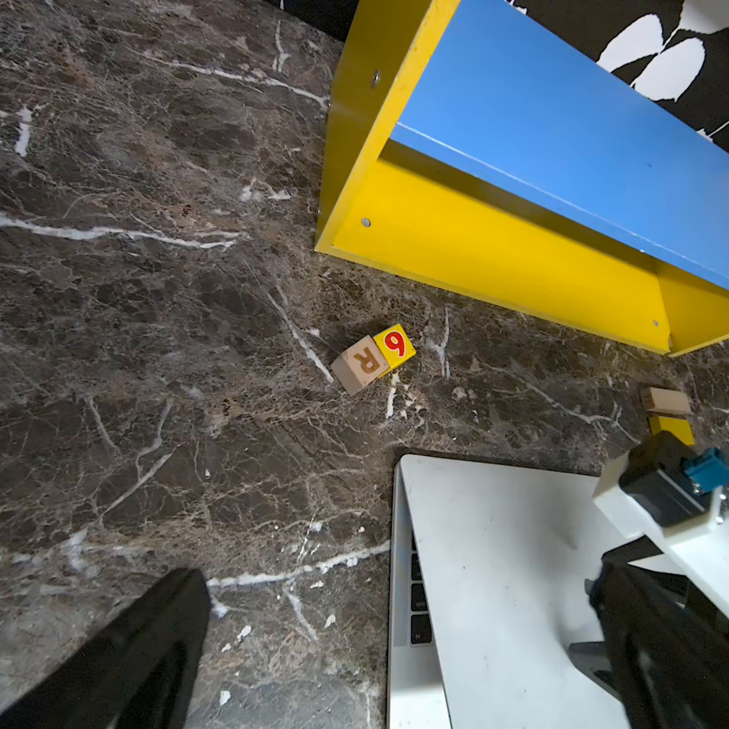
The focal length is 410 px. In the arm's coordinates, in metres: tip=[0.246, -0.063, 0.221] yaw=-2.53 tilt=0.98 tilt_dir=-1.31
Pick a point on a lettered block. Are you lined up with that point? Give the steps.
Lettered block: pixel (361, 362)
Going straight down, the gripper lands at: (256, 563)
Offset right in the image ≈ 0.054 m
Offset up in the image ≈ 0.129 m
Image right, in the arm's axes = (cos(yaw), sin(yaw)) = (cos(-2.53), sin(-2.53)) = (-0.819, -0.574)
Image up, in the arm's axes = (-sin(yaw), cos(yaw)) = (0.574, -0.819)
Move = offset right × image right + offset up × image up = 0.054 × (-0.819, -0.574) + 0.129 × (0.574, -0.819) = (0.030, -0.137) m
Target = tip + move = (0.246, -0.063) + (0.030, -0.137) = (0.276, -0.200) m
Distance to move = √(0.030² + (-0.137)²) = 0.140 m
Lined up (within 0.02 m)? 0.140 ≥ 0.02, so no
